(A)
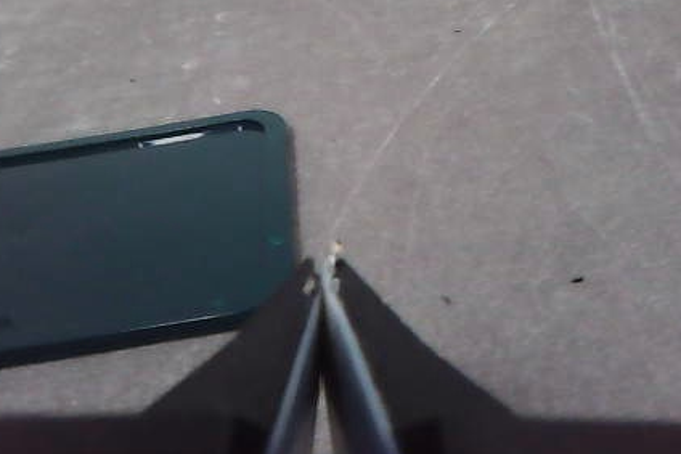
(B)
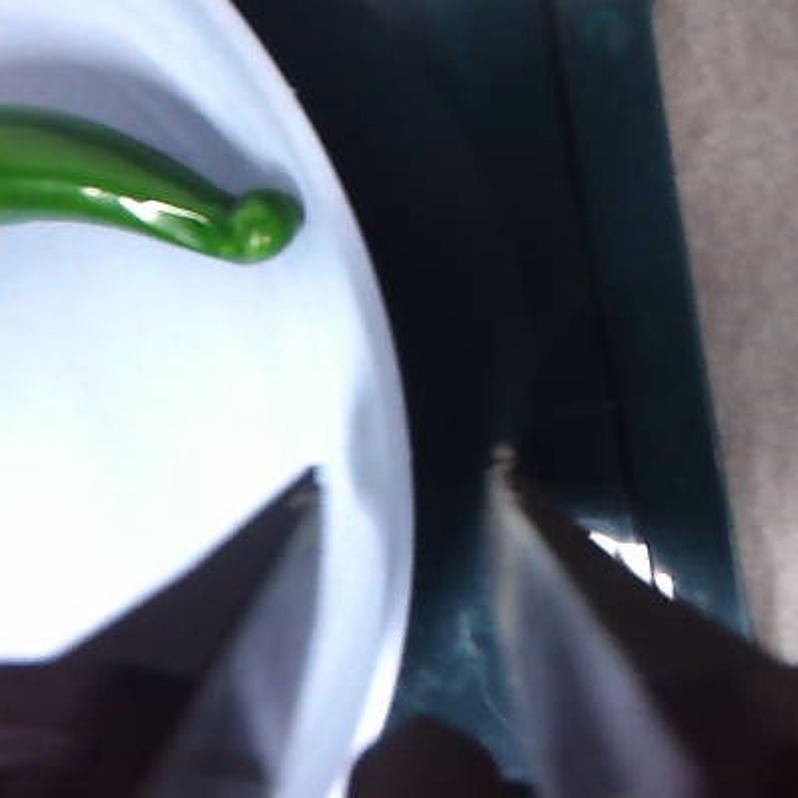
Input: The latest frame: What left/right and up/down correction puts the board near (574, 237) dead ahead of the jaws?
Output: right 2.3cm, up 3.5cm
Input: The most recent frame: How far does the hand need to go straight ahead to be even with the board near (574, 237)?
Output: 2.3cm
